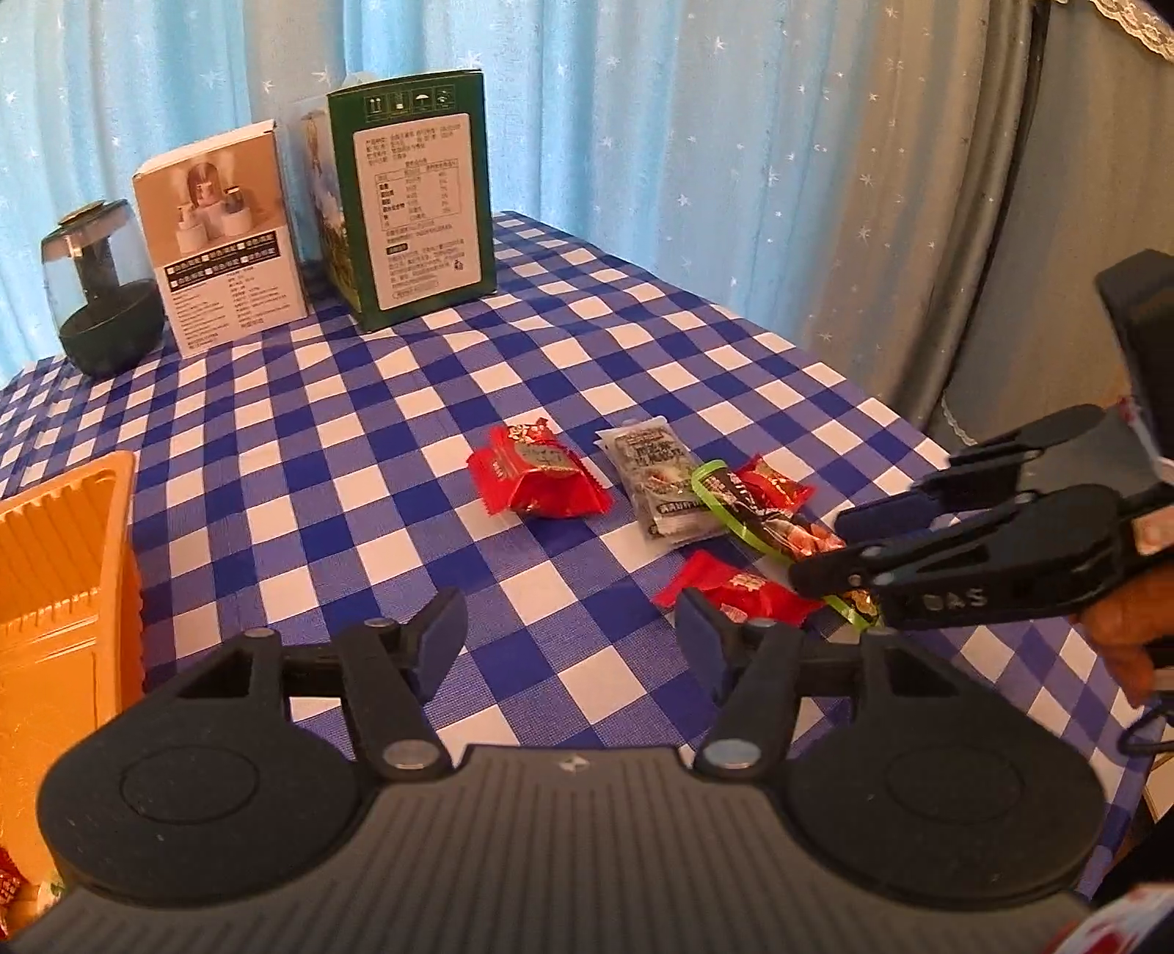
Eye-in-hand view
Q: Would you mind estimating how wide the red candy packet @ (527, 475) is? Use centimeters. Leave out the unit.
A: 6
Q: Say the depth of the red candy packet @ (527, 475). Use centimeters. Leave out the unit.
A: 26
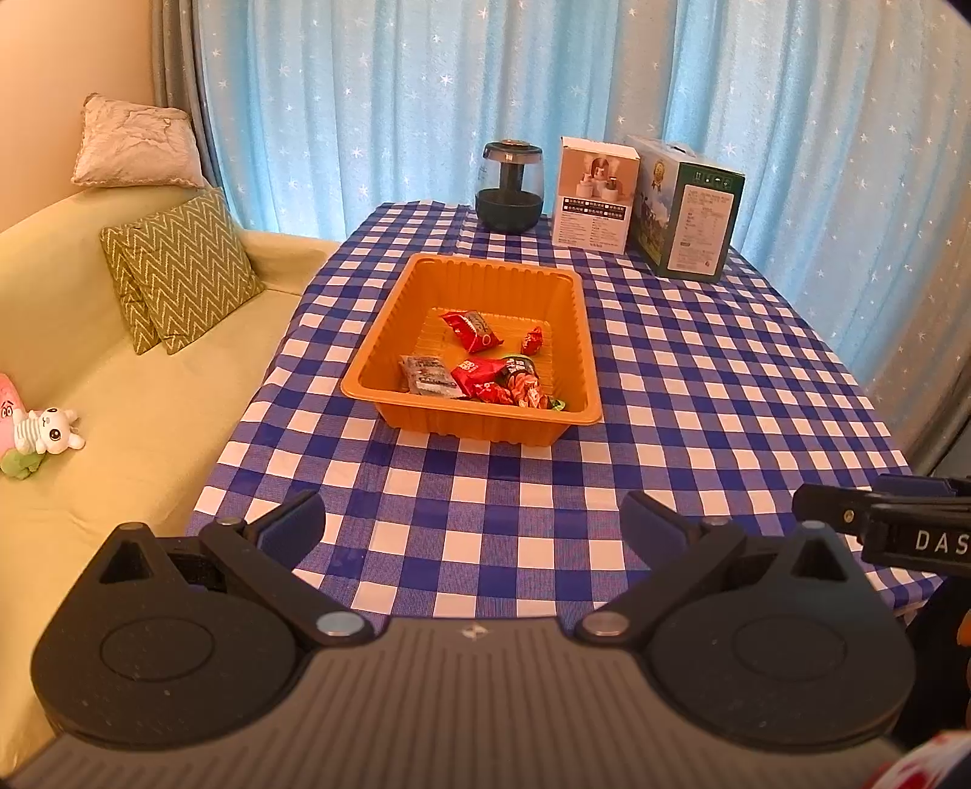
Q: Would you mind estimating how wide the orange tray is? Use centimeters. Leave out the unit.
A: 22
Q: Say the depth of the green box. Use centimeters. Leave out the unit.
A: 62
